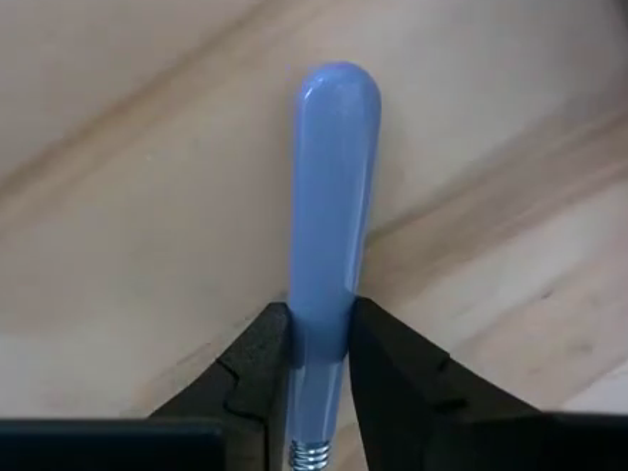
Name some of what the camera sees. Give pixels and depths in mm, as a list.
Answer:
- blue-handled spoon (332, 205): 86 mm

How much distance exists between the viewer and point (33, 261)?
0.09m

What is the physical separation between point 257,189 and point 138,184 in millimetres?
24

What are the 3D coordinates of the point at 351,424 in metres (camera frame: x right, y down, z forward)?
(0.010, 0.052, 0.127)

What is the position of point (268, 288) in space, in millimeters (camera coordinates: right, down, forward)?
(-11, 12, 106)

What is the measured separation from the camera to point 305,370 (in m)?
0.10

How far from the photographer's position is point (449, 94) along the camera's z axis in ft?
0.34

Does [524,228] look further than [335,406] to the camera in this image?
Yes

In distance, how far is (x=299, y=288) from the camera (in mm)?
93

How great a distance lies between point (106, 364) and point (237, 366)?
47mm

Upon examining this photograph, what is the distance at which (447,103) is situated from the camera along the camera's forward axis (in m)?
0.10

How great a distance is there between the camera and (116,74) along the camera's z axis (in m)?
0.08

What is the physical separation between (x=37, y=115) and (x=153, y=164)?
0.075ft

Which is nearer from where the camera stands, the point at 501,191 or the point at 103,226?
the point at 103,226

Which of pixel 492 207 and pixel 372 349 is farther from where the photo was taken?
pixel 492 207

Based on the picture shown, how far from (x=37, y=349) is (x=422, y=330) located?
0.09 metres

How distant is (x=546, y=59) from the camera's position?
0.353 feet

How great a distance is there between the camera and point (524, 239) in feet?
0.40
